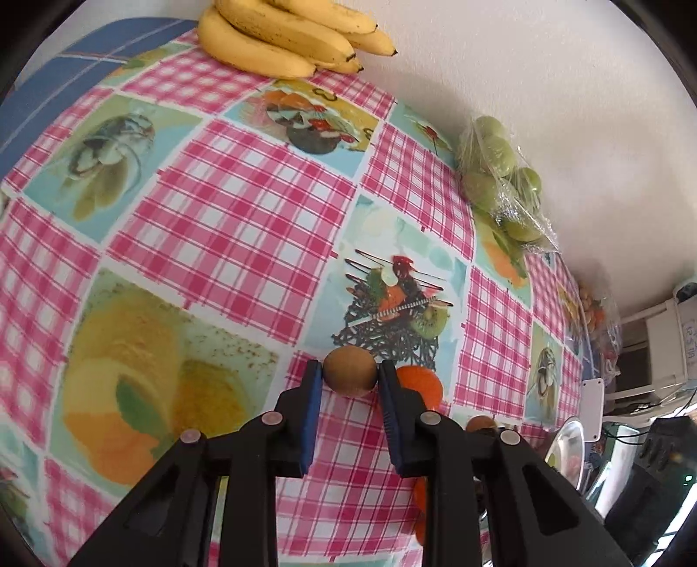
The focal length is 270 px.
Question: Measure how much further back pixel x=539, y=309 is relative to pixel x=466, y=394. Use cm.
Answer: 9.4 cm.

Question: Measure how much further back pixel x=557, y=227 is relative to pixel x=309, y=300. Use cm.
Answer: 20.8 cm.

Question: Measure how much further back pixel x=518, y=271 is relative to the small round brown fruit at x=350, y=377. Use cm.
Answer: 15.5 cm.

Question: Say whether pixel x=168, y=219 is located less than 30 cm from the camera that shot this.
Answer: Yep.

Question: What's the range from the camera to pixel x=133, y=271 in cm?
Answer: 10.9 cm.

